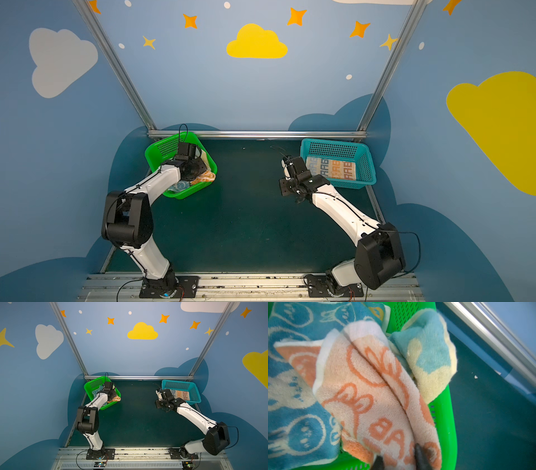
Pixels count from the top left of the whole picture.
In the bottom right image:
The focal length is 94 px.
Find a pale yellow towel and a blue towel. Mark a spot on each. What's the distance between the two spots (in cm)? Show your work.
Pale yellow towel: pixel (427, 352), depth ≈ 8.9 cm
Blue towel: pixel (296, 430), depth ≈ 12.3 cm
Gap in the image plane ≈ 18.3 cm
Depth gap = 12.3 − 8.9 = 3.4 cm
Total distance = √(gap in the image plane² + depth gap²) = √(18.3² + 3.4²) = 18.6 cm
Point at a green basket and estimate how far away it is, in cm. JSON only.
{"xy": [446, 418], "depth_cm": 11.4}
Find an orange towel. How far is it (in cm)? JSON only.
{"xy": [369, 391], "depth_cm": 9.4}
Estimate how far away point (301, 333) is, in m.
0.136
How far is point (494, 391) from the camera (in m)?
0.296
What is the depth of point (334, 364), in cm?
9.1
